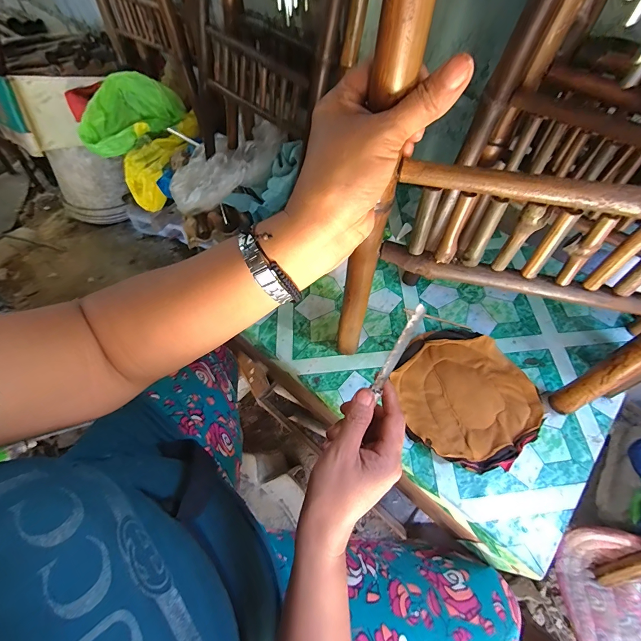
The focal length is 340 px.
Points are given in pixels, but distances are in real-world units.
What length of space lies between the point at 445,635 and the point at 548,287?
1.239 ft

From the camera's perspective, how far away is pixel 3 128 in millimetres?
941

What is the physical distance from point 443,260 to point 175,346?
9.06 inches

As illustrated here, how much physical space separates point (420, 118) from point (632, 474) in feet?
2.48

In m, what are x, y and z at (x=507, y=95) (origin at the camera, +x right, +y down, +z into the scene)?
(0.171, -0.206, 0.307)

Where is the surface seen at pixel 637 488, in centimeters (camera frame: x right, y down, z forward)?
(53.2, 28.3, 56.5)

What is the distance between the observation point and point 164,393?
0.51m

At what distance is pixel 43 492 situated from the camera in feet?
0.71

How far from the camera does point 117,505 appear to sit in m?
0.25

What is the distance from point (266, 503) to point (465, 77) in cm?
57.7

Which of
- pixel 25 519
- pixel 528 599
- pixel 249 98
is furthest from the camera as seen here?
pixel 528 599

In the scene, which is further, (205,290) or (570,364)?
(570,364)

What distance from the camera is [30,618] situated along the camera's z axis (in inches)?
6.74

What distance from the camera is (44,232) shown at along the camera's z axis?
1.26 m

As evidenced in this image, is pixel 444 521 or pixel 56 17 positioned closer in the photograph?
pixel 444 521

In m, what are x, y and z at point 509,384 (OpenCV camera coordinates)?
(0.232, 0.079, 0.414)

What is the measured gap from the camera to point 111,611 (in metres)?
0.20

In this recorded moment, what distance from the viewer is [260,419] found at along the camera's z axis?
0.98 m

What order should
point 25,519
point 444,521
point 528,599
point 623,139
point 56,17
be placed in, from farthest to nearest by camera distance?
point 56,17 > point 528,599 > point 444,521 > point 623,139 > point 25,519

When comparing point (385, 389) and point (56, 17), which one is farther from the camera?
point (56, 17)

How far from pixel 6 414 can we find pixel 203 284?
5.90 inches

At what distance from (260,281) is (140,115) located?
901mm

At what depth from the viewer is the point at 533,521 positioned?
1.153ft
